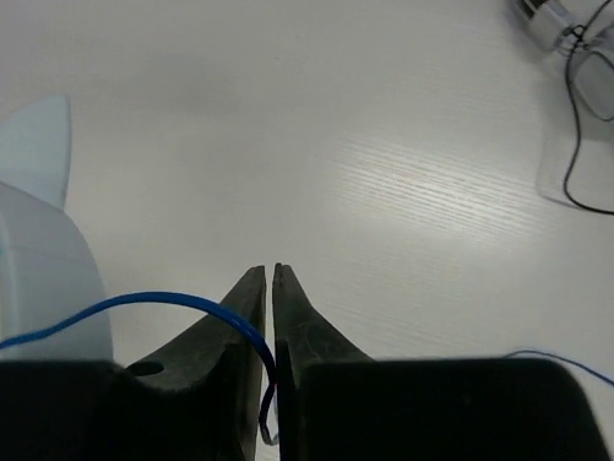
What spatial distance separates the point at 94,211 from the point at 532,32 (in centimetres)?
38.5

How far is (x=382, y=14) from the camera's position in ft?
1.312

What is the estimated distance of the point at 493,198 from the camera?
1.242ft

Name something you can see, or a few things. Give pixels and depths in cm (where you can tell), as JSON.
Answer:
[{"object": "thin blue cable", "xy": [147, 298]}, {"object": "headband", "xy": [39, 248], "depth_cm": 12.6}]

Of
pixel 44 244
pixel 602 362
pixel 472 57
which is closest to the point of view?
pixel 44 244

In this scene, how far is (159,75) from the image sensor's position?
400 millimetres

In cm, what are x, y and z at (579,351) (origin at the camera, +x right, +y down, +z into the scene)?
(19.9, 8.8, 36.3)

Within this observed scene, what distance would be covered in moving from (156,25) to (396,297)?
0.995 feet

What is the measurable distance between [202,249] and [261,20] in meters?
0.199

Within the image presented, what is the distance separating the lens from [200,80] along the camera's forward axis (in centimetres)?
39.9

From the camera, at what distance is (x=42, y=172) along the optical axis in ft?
0.504

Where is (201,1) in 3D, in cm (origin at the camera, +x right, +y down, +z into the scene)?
(-9.1, -19.7, 40.7)

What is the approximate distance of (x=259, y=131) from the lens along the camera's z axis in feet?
1.284

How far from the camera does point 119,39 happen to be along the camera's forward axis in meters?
0.405

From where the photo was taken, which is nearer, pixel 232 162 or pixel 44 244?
pixel 44 244

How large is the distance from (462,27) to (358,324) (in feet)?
0.836

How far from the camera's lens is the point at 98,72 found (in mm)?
402

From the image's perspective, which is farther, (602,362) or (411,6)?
(411,6)
